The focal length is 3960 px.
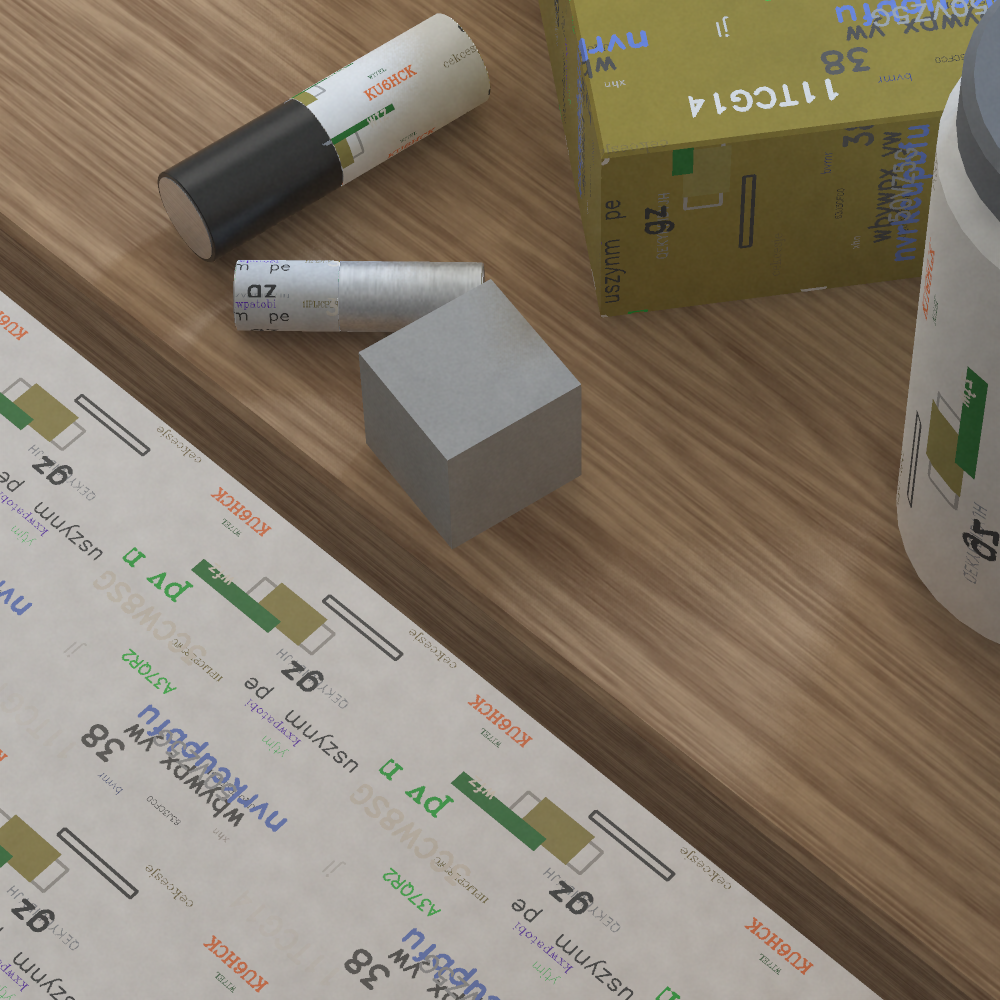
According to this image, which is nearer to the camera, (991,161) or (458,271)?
(991,161)

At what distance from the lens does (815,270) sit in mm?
800

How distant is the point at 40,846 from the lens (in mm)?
1626

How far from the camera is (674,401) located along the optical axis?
79.2cm

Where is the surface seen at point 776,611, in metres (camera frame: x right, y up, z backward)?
(0.053, -0.022, -0.764)

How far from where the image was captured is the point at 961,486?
0.72 meters

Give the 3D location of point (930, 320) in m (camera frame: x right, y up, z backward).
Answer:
(0.077, 0.032, -0.704)

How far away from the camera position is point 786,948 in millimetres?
1593

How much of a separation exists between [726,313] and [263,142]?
0.329ft

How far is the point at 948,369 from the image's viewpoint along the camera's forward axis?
27.65 inches

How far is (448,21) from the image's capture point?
82.1 cm

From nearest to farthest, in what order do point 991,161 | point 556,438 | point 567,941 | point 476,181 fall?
1. point 991,161
2. point 556,438
3. point 476,181
4. point 567,941

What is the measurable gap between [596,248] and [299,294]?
60 mm

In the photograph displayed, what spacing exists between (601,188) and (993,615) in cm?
11.2

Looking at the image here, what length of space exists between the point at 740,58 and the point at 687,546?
96 mm

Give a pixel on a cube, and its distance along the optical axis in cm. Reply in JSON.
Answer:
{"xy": [471, 413], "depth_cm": 75.3}

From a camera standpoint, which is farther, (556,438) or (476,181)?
(476,181)

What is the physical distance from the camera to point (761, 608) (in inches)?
30.09
